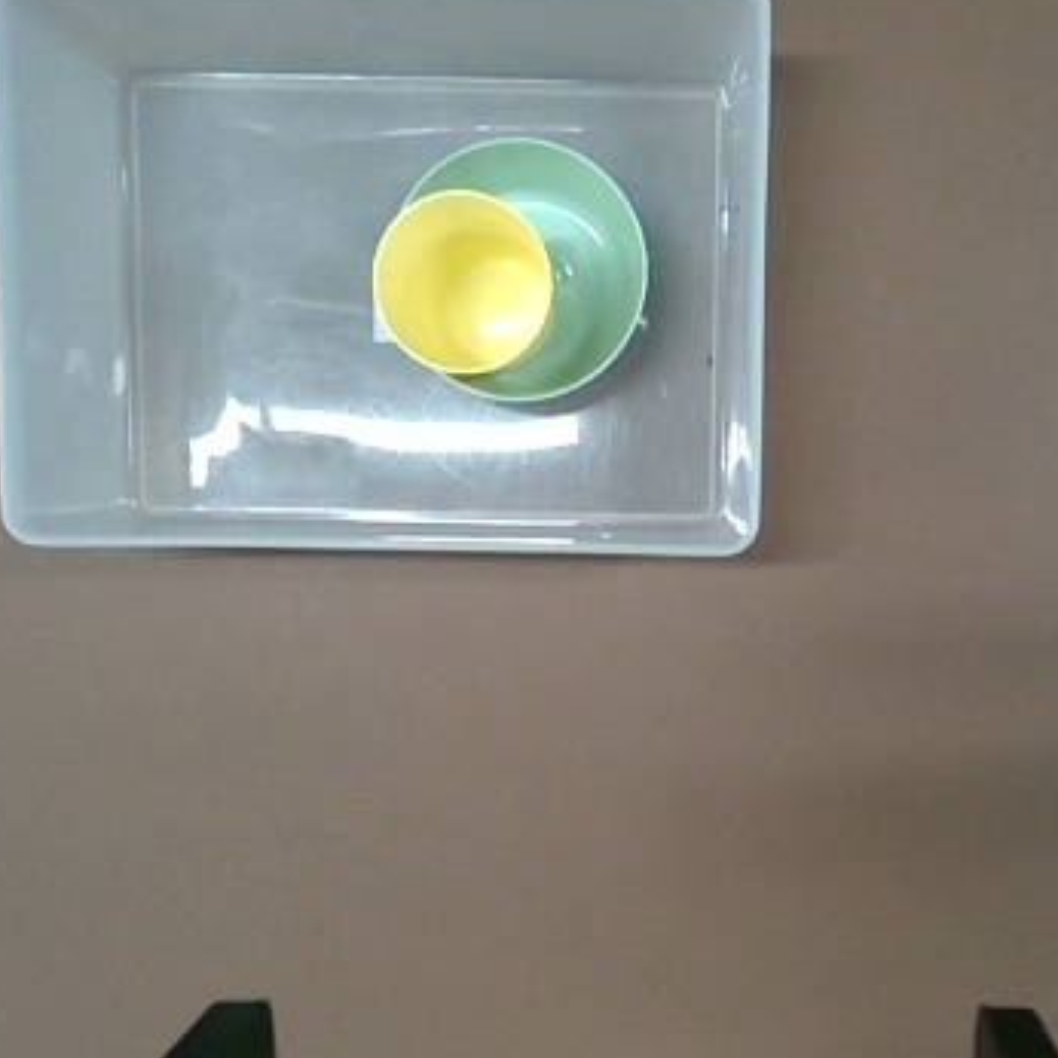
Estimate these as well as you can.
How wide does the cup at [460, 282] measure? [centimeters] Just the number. 7.6
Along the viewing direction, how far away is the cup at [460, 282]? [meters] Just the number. 0.528
